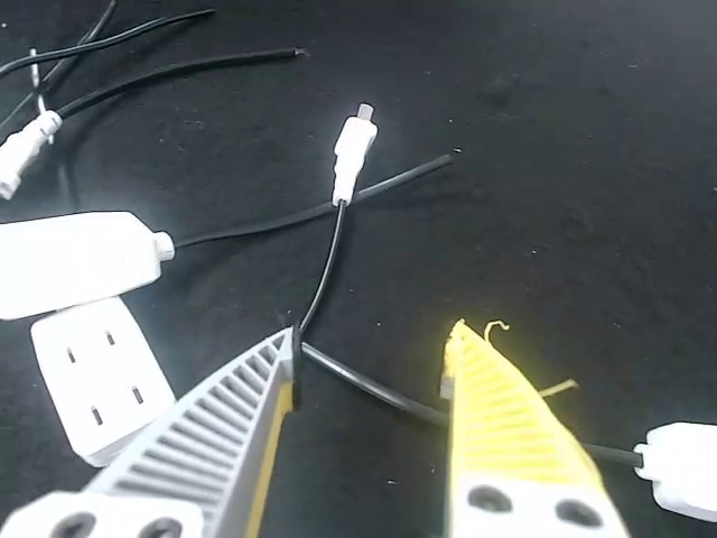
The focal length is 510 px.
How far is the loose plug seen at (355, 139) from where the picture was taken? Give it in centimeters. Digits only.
22.9

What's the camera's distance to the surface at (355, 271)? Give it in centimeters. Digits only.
21.2

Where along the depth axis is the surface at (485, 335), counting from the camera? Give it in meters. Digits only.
0.206

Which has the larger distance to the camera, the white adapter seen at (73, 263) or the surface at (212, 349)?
surface at (212, 349)

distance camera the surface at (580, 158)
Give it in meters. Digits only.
0.272

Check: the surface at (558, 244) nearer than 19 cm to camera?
No

